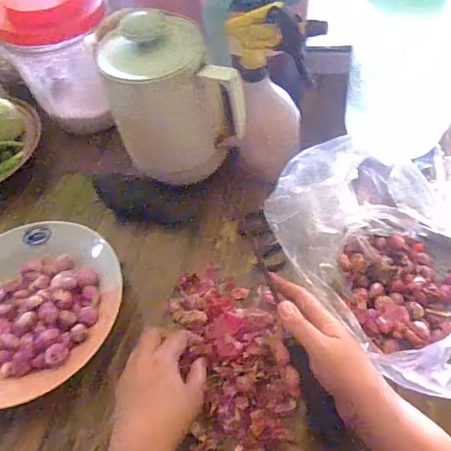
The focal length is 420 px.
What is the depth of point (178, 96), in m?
0.44
